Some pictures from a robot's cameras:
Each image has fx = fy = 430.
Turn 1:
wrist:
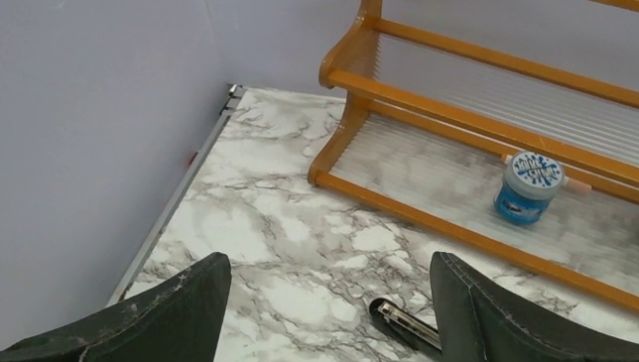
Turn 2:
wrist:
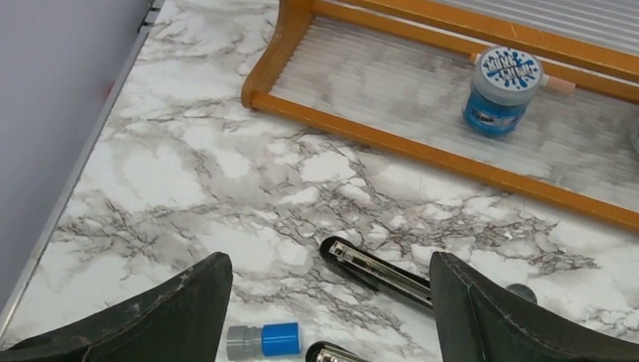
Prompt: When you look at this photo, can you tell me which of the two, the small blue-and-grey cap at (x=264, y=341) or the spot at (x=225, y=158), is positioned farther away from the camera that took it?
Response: I think the spot at (x=225, y=158).

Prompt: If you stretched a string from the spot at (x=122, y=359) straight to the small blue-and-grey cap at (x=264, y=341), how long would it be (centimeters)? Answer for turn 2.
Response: Best guess: 30.3 centimeters.

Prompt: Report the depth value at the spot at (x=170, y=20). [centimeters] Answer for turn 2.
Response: Depth: 60.3 centimeters.

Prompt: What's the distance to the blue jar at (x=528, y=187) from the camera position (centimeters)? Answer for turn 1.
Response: Looks like 47.6 centimeters.

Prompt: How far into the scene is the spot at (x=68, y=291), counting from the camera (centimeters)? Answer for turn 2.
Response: Around 42.1 centimeters.

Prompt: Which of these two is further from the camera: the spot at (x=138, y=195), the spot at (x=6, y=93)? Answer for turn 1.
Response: The spot at (x=138, y=195) is further away.

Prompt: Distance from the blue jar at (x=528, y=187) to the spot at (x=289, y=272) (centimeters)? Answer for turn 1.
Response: I get 29.6 centimeters.

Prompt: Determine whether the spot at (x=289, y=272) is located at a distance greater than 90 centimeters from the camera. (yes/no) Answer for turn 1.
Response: no

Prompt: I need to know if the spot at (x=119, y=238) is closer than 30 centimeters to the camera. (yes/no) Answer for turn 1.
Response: no

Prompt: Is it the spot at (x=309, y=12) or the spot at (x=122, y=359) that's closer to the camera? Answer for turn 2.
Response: That would be the spot at (x=122, y=359).

